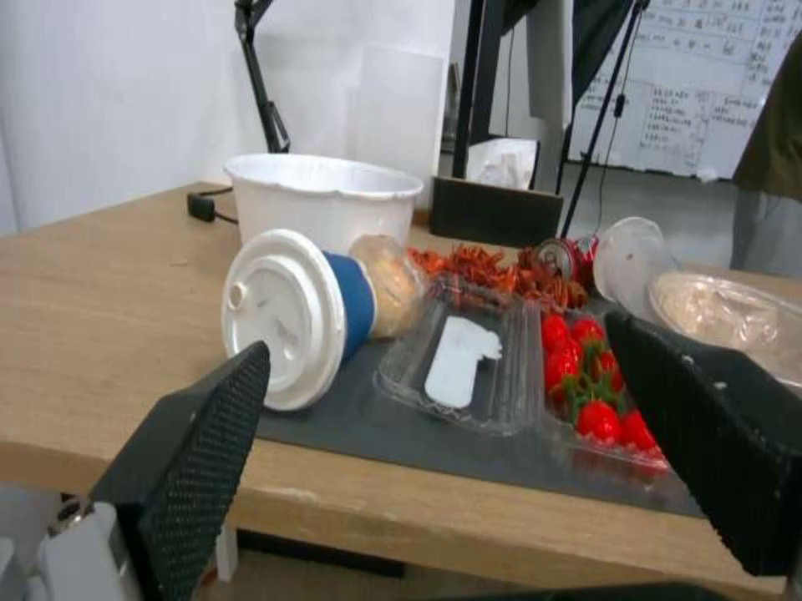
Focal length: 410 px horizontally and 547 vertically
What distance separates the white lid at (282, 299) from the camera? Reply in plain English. Along the camera's viewing axis, the white lid at (282, 299) is 24.4 centimeters out.
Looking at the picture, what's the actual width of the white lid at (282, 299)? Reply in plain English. Measured across, the white lid at (282, 299) comes to 8.1 centimeters.
